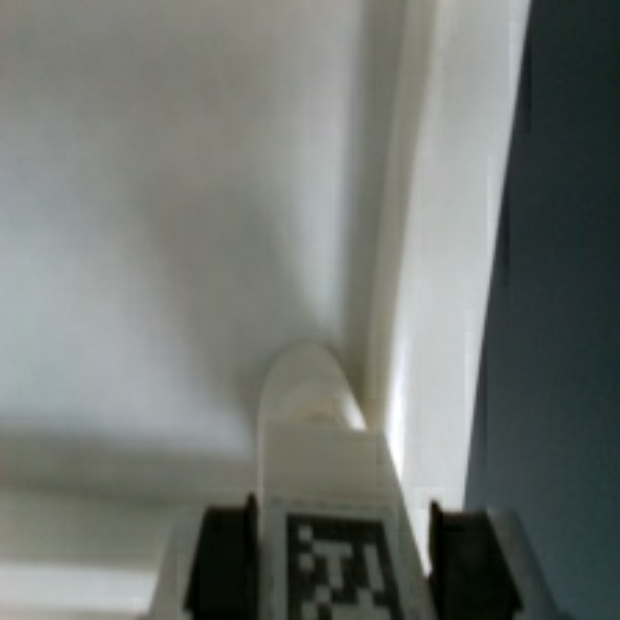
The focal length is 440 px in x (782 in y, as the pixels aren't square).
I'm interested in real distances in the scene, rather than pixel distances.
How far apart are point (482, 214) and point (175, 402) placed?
10.0 cm

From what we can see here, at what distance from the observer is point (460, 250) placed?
0.409ft

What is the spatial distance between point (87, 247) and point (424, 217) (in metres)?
0.101

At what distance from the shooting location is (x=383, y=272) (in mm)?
142

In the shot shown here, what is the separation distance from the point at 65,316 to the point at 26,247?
16mm

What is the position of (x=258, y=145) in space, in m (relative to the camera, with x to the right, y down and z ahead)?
(-0.018, -0.028, 0.138)

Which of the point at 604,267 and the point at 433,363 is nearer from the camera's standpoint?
the point at 433,363

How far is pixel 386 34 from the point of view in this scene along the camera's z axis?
13.9 centimetres

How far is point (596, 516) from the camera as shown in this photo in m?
0.173

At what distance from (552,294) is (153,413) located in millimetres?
141

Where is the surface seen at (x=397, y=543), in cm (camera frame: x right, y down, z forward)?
(1.5, 2.5, 8.0)

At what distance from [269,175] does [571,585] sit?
14.9 cm

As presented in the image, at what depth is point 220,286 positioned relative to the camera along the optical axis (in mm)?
140

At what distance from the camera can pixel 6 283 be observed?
132 millimetres

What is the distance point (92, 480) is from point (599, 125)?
0.608ft

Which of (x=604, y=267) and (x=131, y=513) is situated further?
(x=604, y=267)

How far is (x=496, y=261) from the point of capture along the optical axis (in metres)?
0.156

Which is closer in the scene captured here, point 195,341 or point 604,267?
point 195,341

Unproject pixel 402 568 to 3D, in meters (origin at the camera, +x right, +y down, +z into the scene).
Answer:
(0.016, 0.026, 0.078)

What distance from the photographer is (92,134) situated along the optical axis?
0.131 m

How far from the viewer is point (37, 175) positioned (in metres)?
0.130
